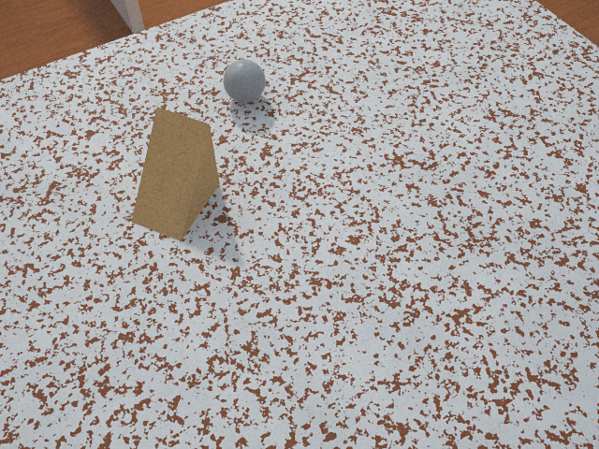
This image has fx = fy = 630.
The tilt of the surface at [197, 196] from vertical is 0 deg.
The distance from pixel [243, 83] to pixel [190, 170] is 128 millimeters.
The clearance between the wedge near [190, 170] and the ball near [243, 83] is 92 millimeters.
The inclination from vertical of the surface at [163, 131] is 42 deg.
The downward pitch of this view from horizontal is 54 deg.
